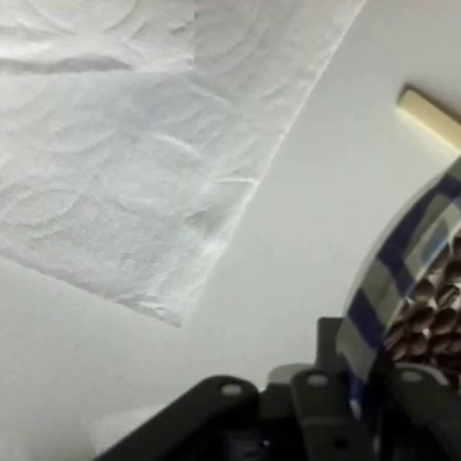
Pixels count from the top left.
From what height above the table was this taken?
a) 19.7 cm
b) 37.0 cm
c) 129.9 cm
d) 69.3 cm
a) 19.7 cm

